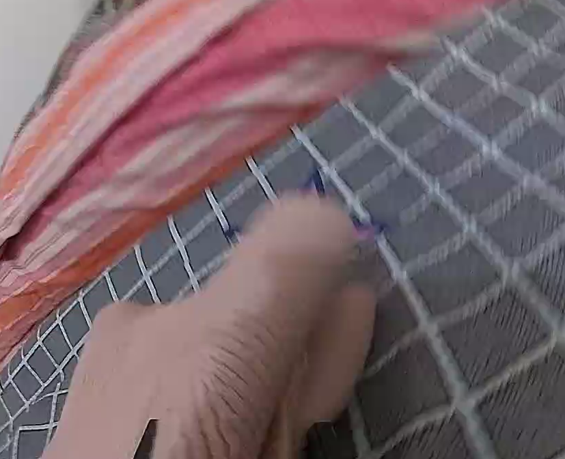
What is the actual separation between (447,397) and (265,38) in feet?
0.944

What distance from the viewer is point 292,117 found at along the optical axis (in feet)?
1.140

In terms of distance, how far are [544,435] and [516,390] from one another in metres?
0.020

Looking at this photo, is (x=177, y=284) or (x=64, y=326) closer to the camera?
(x=177, y=284)

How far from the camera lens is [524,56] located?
0.734 ft

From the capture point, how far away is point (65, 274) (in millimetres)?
446

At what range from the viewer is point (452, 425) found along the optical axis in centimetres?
11.8

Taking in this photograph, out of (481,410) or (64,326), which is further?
(64,326)

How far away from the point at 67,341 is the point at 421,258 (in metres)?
0.354

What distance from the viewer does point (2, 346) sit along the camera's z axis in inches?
21.22

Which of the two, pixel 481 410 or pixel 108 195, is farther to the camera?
pixel 108 195

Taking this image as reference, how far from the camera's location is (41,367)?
1.292ft

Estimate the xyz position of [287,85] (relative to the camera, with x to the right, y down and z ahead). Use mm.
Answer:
(6, -118, 331)

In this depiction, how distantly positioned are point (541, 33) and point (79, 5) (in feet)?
2.289

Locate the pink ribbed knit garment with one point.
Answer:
(226, 352)

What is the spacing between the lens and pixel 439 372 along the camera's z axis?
138 millimetres

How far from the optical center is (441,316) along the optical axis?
6.20 inches

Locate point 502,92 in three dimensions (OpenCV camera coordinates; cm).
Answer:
(13.3, -9.0, 22.5)
